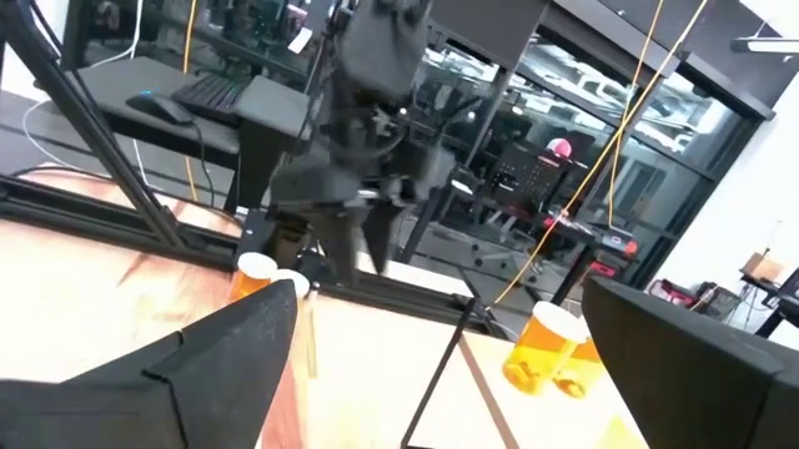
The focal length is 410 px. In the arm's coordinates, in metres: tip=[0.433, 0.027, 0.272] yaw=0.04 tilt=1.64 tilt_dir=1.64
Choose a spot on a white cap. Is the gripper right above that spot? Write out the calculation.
White cap: at (256, 263)
Spot straight below the gripper: below the picture
Error right in the picture ≈ -0.120 m
Error up in the picture ≈ 0.353 m
Picture right, in the arm's axes = (cos(yaw), sin(yaw)) = (cos(0.04), sin(0.04)) = (0.999, 0.040)
Picture up, in the arm's axes = (-sin(yaw), cos(yaw)) = (-0.040, 0.999)
Move = error right * picture right + error up * picture up = -0.120 * (0.999, 0.040) + 0.353 * (-0.040, 0.999) = (-0.134, 0.348) m
Target = tip + move = (0.433, 0.027) + (-0.134, 0.348) = (0.299, 0.375) m
Length of the move = sqrt((-0.134)^2 + 0.348^2) = 0.373 m
Lined up (within 0.02 m)? 0.373 >= 0.02, so no
